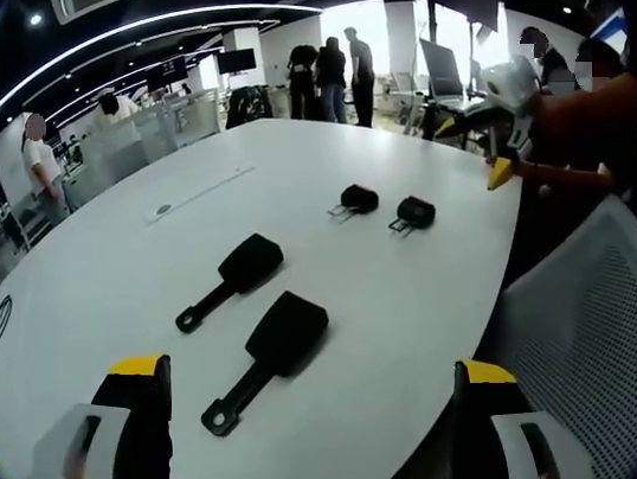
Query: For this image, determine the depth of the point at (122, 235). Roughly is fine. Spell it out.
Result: forty-two centimetres
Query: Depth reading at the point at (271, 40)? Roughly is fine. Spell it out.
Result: four hundred thirty-five centimetres
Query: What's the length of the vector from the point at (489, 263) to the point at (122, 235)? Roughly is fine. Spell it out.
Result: sixty-eight centimetres
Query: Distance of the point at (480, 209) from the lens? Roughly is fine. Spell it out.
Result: thirty-nine centimetres
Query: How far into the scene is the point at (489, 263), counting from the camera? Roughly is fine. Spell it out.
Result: twenty-nine centimetres
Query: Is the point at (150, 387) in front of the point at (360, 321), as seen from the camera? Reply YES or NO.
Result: YES
